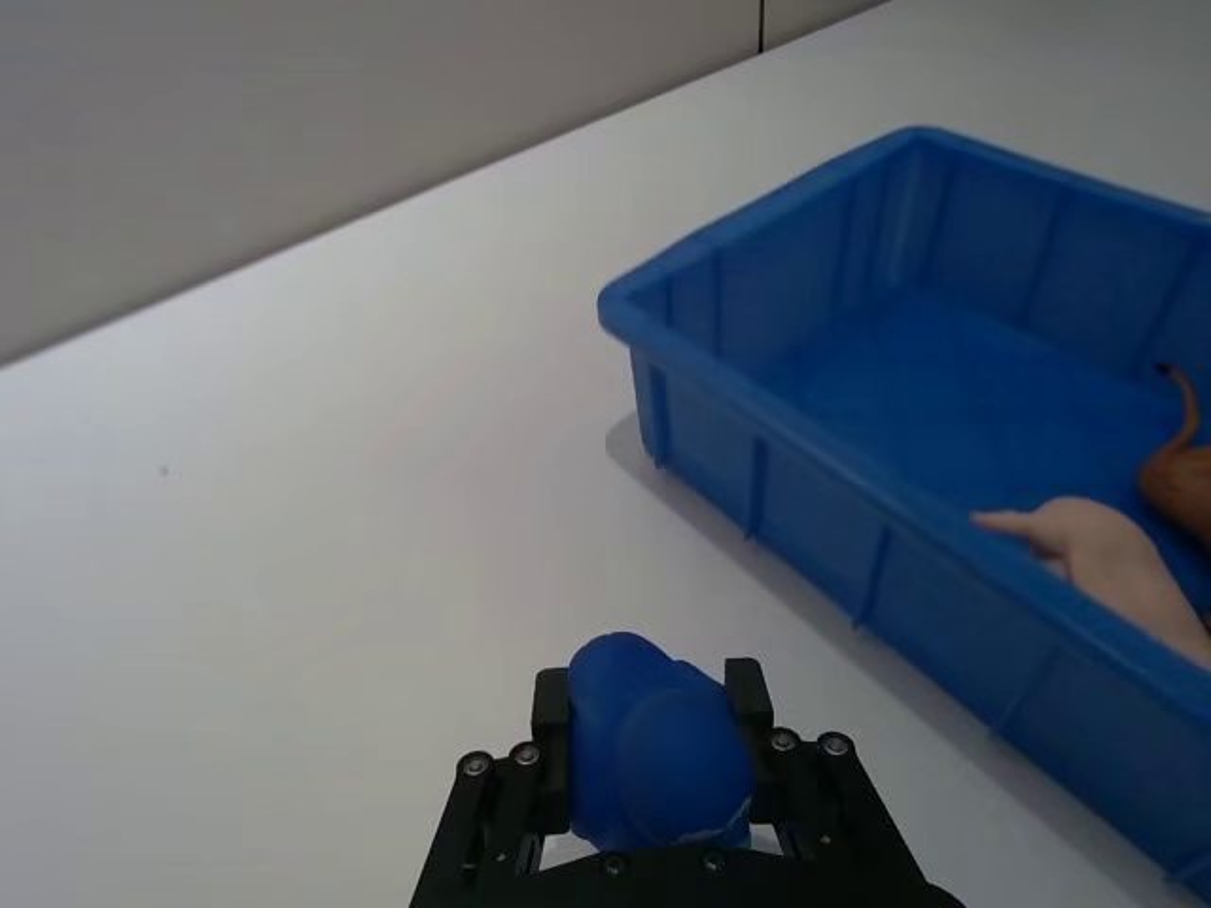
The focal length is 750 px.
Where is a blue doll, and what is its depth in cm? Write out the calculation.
Location: (648, 740)
Edge pixels: (570, 742), (746, 737)
Size in pixels = √((746 - 570)² + (742 - 737)²) = 176 px
Actual size ≈ 3.5 cm
Depth = focal length × actual size / size in pixels = 750 × 3.5 / 176 = 14.9 cm
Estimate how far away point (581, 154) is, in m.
0.486
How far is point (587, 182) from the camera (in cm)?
45.7
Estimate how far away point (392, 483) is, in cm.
29.6
